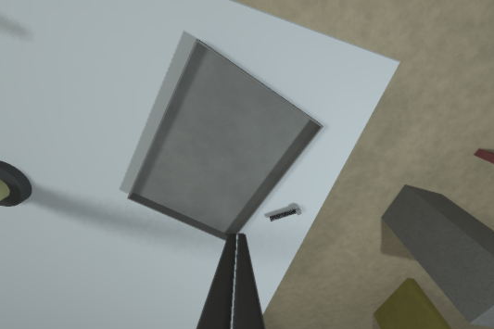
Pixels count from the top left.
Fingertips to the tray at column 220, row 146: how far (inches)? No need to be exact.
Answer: 10 in
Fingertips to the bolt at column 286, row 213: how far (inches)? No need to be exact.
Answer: 12 in
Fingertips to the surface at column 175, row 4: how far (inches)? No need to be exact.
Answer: 12 in
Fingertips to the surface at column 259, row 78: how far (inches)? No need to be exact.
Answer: 11 in
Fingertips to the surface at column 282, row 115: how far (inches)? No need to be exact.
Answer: 10 in
